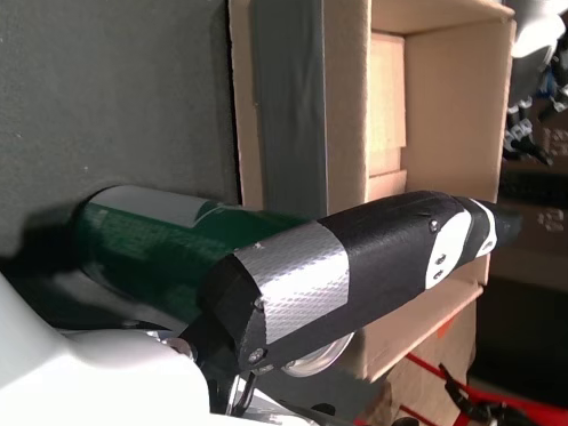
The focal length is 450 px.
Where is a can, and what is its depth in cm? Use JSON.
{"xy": [167, 248], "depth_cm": 16.1}
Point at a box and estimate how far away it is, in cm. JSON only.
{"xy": [304, 83], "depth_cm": 22.4}
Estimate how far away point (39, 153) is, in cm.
18.7
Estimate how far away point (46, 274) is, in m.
0.20
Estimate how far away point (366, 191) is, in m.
0.22
